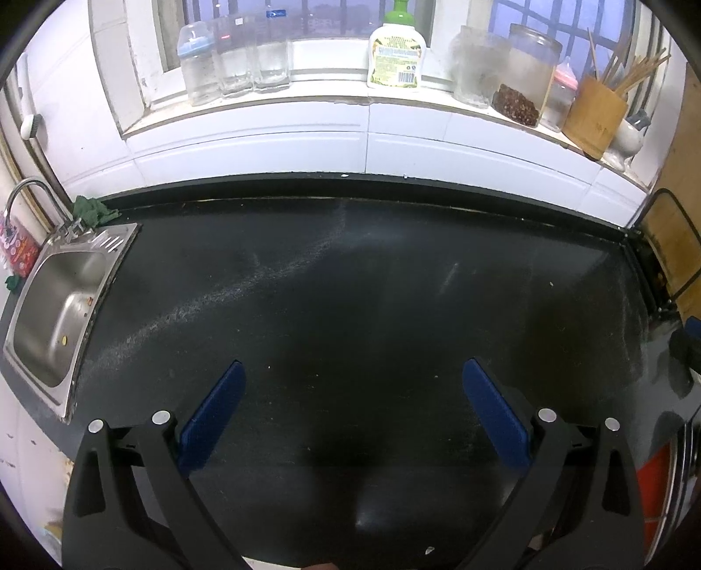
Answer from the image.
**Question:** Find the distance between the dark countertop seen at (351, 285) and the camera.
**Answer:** Approx. 13.3 in

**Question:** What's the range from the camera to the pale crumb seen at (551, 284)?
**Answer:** Approx. 13.7 in

